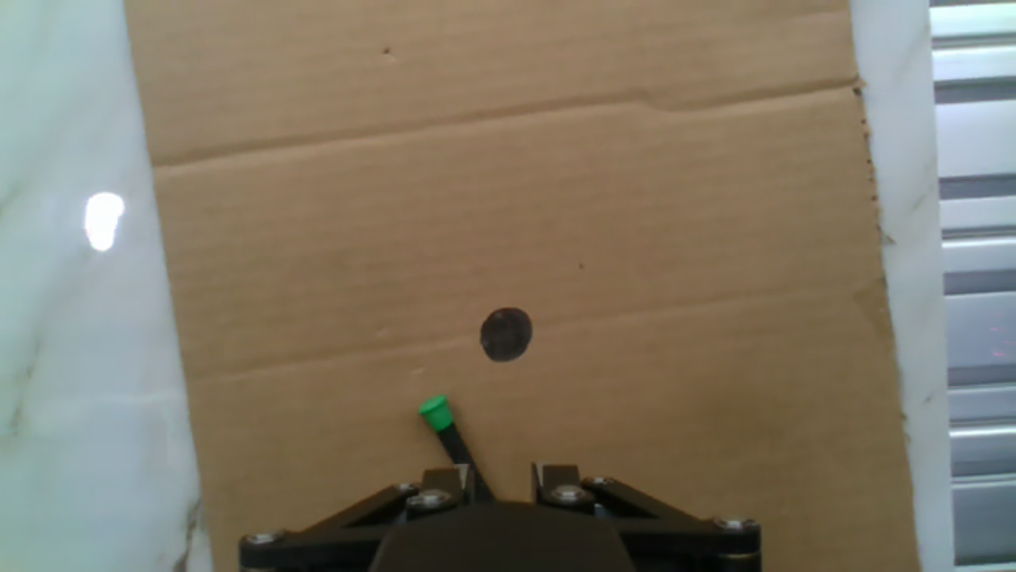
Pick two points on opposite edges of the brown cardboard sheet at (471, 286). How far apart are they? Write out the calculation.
True span ≈ 29.1 cm
Endpoints: (172, 286), (883, 286)
Apparent span = 883 - 172 = 711 px
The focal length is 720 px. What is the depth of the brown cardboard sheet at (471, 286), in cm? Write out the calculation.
Depth = focal length · true span / apparent span = 720 · 29.1 / 711 = 29.5 cm
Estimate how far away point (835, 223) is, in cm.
29.2
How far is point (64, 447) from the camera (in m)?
0.302
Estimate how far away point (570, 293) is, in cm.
29.3
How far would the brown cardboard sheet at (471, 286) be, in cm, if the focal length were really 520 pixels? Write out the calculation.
Depth = focal length · true span / apparent span = 520 · 29.1 / 711 = 21.3 cm
